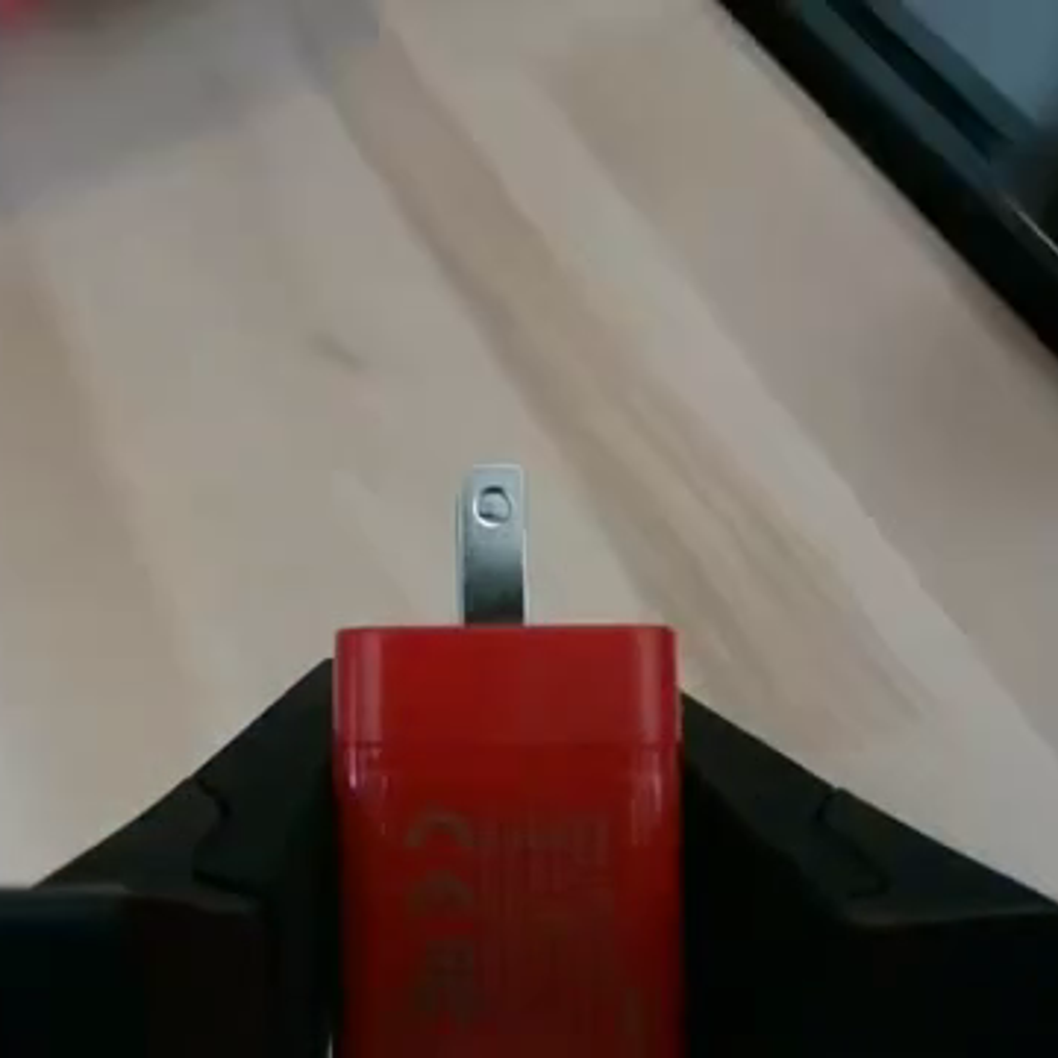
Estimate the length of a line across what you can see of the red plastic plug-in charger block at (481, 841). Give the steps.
True size ≈ 2.6 cm
Opposite edges: (342, 841), (680, 841)
Size in the image = 680 - 342 = 338 px
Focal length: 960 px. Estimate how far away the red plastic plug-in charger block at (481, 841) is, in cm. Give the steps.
Depth = focal length × true size / size in the image = 960 × 2.6 / 338 = 7.4 cm
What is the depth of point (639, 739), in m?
0.072
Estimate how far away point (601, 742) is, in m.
0.072
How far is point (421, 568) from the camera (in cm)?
20.5
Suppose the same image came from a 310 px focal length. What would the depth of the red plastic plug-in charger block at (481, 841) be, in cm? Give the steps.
Depth = focal length × true size / size in the image = 310 × 2.6 / 338 = 2.4 cm
